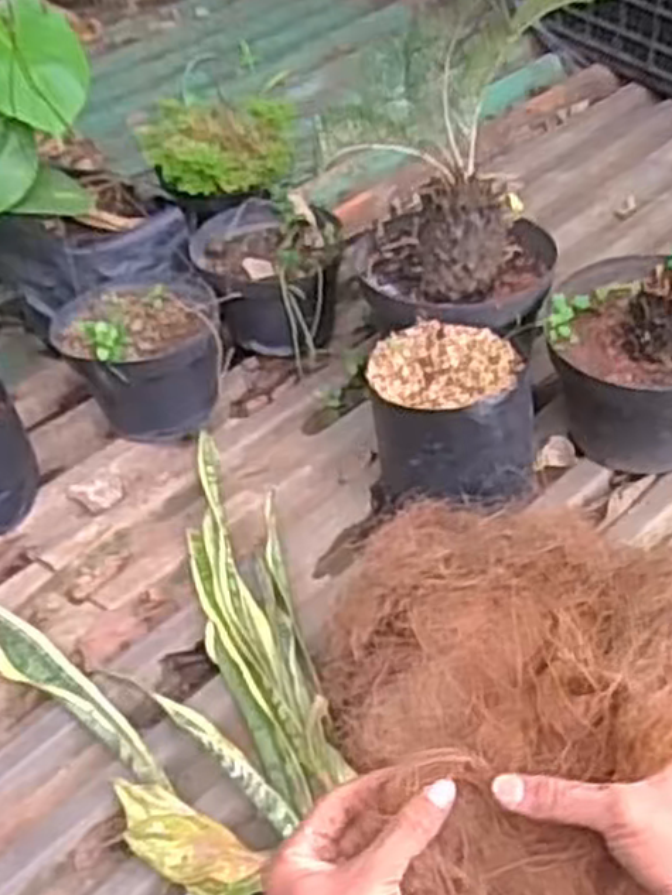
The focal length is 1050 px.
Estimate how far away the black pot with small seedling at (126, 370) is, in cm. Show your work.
Opposite edges: (50, 342), (222, 342)
True span: about 18.8 cm
Apparent span = 222 - 50 = 172 px
Depth = focal length * true span / apparent span = 1050 * 18.8 / 172 = 114.8 cm
